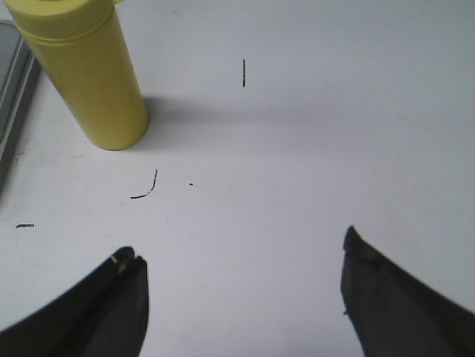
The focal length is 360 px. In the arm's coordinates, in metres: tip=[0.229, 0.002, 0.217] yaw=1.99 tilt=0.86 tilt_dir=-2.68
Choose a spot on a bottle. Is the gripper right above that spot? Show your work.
Bottle: at (75, 37)
Where the gripper would land: (254, 330)
Error right in the picture ≈ -0.104 m
Error up in the picture ≈ 0.160 m
Picture right, in the arm's axes = (cos(yaw), sin(yaw)) = (cos(1.99), sin(1.99)) = (-0.407, 0.913)
Picture up, in the arm's axes = (-sin(yaw), cos(yaw)) = (-0.913, -0.407)
Move = error right × picture right + error up × picture up = -0.104 × (-0.407, 0.913) + 0.160 × (-0.913, -0.407) = (-0.104, -0.160) m
Goal = tip + move = (0.229, 0.002) + (-0.104, -0.160) = (0.125, -0.158) m
Distance to move = √((-0.104)² + (-0.160)²) = 0.191 m
Lined up (within 0.02 m)? 0.191 ≥ 0.02, so no
